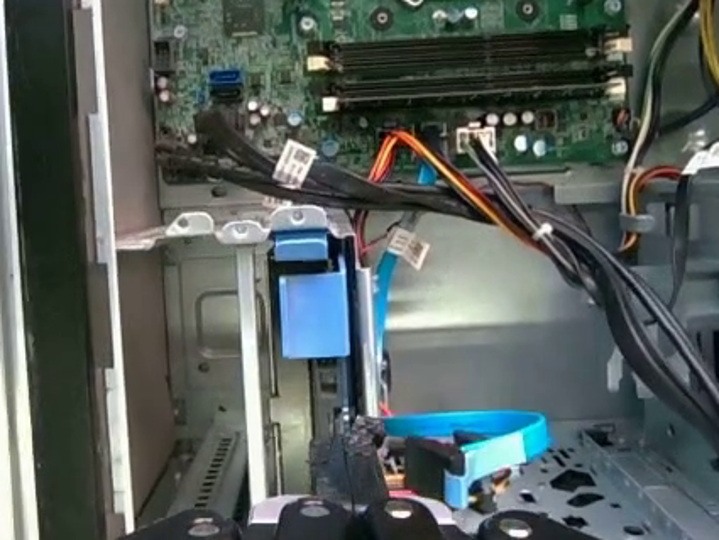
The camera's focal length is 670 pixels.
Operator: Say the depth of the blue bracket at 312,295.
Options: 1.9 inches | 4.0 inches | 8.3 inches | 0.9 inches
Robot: 8.3 inches
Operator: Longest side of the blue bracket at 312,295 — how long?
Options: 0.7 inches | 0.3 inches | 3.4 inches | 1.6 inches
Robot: 1.6 inches
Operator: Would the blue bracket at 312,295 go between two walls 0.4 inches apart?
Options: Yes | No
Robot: No
